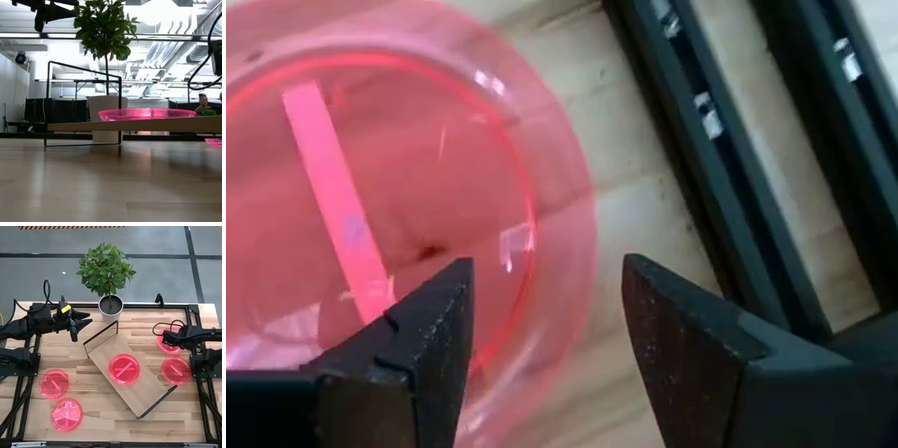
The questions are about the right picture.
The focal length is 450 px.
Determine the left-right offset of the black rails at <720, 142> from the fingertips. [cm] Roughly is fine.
right 6
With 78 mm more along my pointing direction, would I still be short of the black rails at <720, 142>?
no
